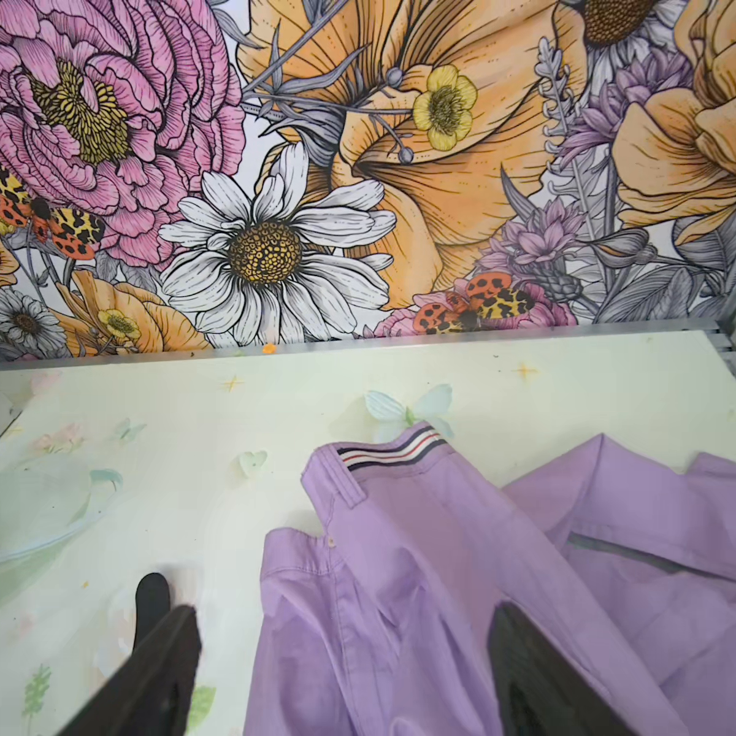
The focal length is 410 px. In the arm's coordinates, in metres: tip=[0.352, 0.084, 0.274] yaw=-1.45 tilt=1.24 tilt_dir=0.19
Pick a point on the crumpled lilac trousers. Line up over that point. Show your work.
Crumpled lilac trousers: pixel (498, 548)
Spot straight below the gripper: below the image
Error right in the image ~ 0.069 m
Error up in the image ~ 0.089 m
Image right, in the arm's axes = (cos(yaw), sin(yaw)) = (cos(-1.45), sin(-1.45)) = (0.121, -0.993)
Image up, in the arm's axes = (-sin(yaw), cos(yaw)) = (0.993, 0.121)
Move = error right * image right + error up * image up = 0.069 * (0.121, -0.993) + 0.089 * (0.993, 0.121) = (0.097, -0.058) m
Target = tip + move = (0.352, 0.084) + (0.097, -0.058) = (0.449, 0.026) m
Distance to move = sqrt(0.097**2 + (-0.058)**2) = 0.113 m
Lined up before moving (within 0.02 m)? 0.113 >= 0.02, so no
